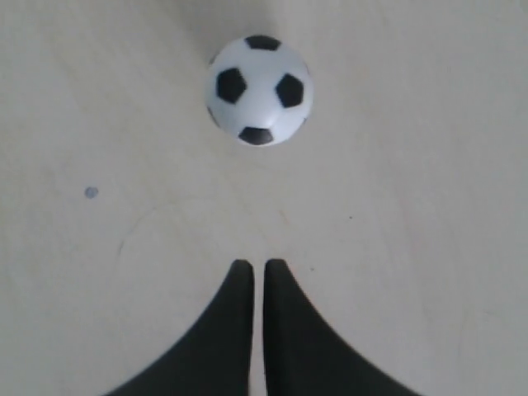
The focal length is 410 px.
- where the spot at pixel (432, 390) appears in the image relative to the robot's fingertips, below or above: below
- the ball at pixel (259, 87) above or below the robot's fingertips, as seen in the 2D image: above
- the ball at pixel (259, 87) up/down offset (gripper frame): up: 5.6 cm
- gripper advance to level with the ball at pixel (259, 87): 1.7 cm
